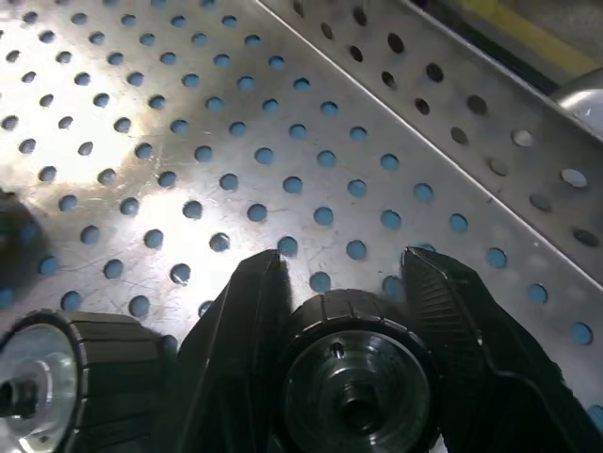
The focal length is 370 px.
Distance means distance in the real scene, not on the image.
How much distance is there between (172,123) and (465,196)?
11.0 cm

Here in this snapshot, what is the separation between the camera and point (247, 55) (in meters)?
0.151

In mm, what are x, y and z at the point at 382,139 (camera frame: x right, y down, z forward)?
(29, -32, 132)

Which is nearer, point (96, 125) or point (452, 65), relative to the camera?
point (452, 65)

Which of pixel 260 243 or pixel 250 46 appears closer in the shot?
pixel 260 243

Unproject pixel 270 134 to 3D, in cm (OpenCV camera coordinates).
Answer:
(-1.1, -3.5, 13.7)

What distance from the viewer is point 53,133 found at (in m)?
0.143

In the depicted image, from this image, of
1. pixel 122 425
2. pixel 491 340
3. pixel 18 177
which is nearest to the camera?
pixel 491 340

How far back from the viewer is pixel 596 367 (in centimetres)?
10.2

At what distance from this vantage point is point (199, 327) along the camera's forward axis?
7.3 cm

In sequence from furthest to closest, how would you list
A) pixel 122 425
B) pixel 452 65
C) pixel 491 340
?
pixel 452 65 → pixel 122 425 → pixel 491 340

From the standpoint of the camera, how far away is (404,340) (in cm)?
7.9

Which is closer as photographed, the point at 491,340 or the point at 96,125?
the point at 491,340

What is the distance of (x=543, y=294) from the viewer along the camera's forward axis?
0.111 m

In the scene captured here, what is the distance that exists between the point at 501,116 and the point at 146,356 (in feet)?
0.407

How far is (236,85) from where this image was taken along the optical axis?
146 millimetres

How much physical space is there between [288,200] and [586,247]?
0.307 ft

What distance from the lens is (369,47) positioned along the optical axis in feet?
0.439

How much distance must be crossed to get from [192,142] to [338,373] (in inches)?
3.93

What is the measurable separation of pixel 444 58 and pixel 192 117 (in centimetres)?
9.2

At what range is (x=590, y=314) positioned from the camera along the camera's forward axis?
10.8cm

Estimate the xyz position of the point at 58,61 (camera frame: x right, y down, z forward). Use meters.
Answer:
(-0.105, -0.073, 0.158)
